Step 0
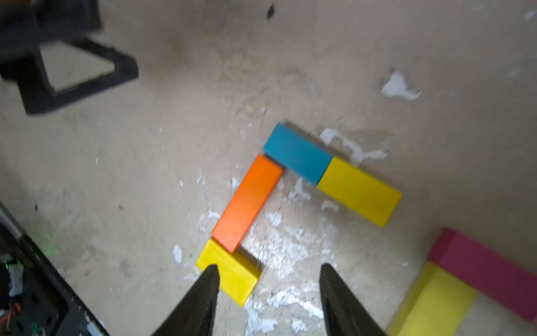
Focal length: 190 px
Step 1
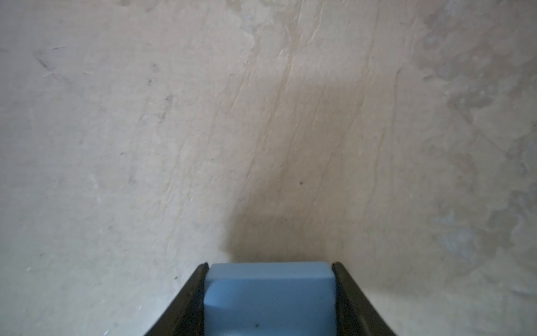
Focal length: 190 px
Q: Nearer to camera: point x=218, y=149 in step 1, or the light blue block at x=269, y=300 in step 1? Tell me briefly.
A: Going with the light blue block at x=269, y=300 in step 1.
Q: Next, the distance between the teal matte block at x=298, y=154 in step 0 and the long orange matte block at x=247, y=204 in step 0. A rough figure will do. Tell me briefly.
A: About 65 mm.
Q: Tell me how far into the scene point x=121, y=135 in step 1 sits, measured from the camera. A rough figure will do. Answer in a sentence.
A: I'd say 121 mm.
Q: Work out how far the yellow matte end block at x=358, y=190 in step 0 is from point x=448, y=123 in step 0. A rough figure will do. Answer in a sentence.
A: The distance is about 96 mm.
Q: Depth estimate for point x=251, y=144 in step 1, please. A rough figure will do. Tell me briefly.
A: About 114 mm from the camera.
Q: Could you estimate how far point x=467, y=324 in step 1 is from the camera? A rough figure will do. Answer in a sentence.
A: It's 100 mm away.
